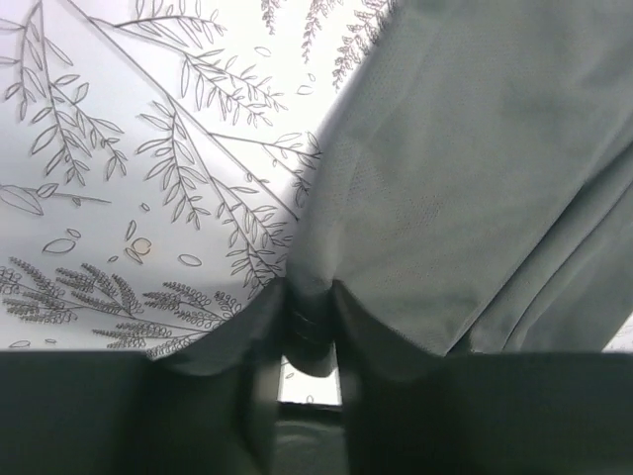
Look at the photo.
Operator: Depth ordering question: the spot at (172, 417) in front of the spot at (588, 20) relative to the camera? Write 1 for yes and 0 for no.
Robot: 1
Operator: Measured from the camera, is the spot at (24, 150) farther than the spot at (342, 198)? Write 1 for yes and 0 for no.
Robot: 0
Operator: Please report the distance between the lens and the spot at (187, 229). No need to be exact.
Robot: 5 inches
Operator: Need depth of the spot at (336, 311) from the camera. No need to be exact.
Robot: 5 inches
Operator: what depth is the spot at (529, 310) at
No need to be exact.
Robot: 8 inches
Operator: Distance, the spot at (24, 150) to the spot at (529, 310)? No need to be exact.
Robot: 8 inches
